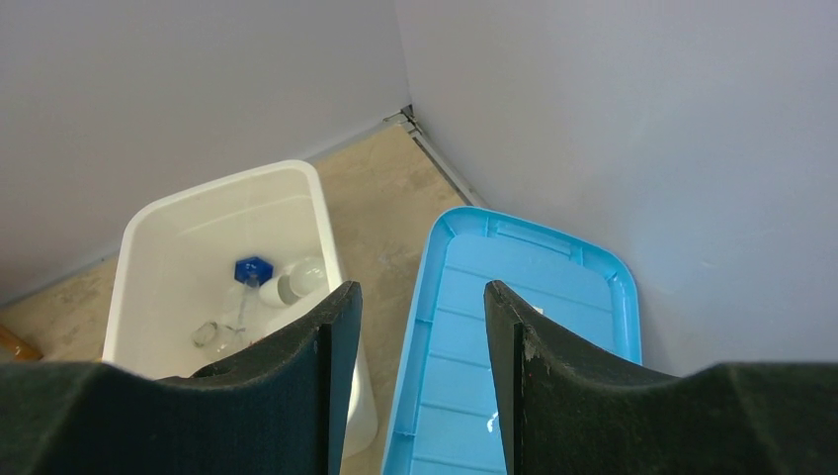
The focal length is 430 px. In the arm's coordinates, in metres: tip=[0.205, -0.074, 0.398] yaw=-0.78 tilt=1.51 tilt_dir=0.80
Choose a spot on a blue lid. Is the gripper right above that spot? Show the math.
Blue lid: pixel (487, 246)
Spot straight below the gripper: (468, 434)
Offset right in the image ≈ 0.029 m
Offset up in the image ≈ 0.171 m
Image right, in the arm's axes = (cos(yaw), sin(yaw)) = (cos(-0.78), sin(-0.78)) = (0.711, -0.703)
Image up, in the arm's axes = (-sin(yaw), cos(yaw)) = (0.703, 0.711)
Move = offset right × image right + offset up × image up = 0.029 × (0.711, -0.703) + 0.171 × (0.703, 0.711) = (0.141, 0.101) m
New position = tip + move = (0.205, -0.074) + (0.141, 0.101) = (0.346, 0.027) m
Distance to move = √(0.141² + 0.101²) = 0.173 m
Lined up (within 0.02 m)? 0.173 ≥ 0.02, so no
